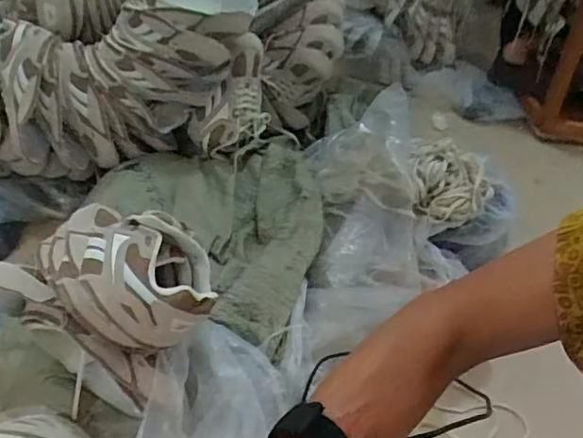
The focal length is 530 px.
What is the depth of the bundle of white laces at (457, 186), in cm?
96.3
